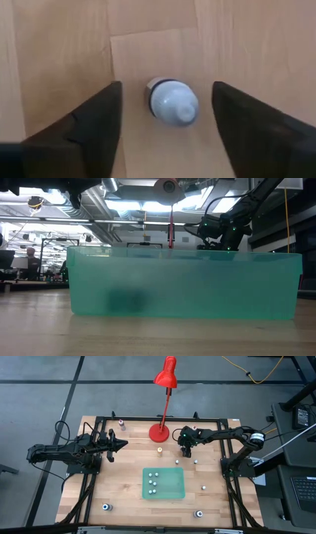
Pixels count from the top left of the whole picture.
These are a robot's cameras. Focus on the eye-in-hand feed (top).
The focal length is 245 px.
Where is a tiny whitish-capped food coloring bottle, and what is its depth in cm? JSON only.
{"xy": [172, 102], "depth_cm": 9.5}
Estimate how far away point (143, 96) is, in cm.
13.0
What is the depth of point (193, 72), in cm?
13.3
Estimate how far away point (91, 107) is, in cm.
7.8
